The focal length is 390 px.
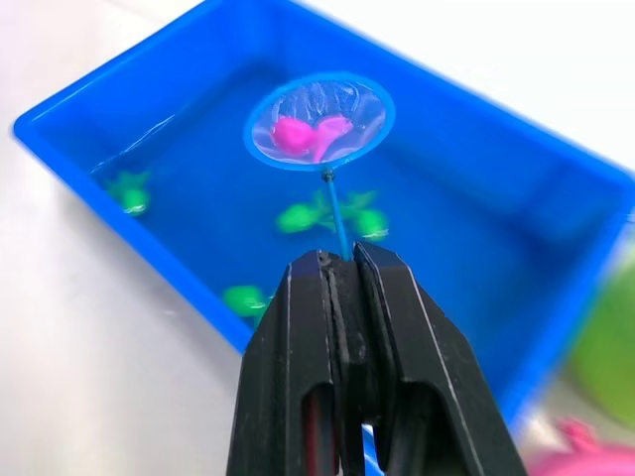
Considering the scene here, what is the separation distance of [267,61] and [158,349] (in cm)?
21.7

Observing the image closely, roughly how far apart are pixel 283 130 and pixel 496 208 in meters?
0.14

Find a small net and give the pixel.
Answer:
[317,120]

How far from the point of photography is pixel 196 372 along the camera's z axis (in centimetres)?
21.2

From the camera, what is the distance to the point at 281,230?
23.6cm

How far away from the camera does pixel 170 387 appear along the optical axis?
0.21 metres

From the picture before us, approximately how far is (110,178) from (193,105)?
0.08 m

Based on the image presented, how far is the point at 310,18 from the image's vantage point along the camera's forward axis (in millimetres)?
258

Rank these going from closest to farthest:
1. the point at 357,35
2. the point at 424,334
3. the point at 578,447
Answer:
the point at 424,334 < the point at 578,447 < the point at 357,35

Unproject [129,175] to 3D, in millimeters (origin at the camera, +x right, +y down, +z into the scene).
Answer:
(-130, -41, 267)

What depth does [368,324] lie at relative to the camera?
0.07 meters

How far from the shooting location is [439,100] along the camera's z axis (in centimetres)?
22.5

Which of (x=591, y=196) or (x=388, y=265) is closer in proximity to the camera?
(x=388, y=265)

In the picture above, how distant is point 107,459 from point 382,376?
203 mm

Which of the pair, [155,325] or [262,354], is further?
[155,325]

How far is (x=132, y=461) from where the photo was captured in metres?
0.20

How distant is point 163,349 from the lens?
0.721 ft

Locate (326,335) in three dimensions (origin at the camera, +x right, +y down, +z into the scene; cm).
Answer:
(0.1, 1.6, 6.1)
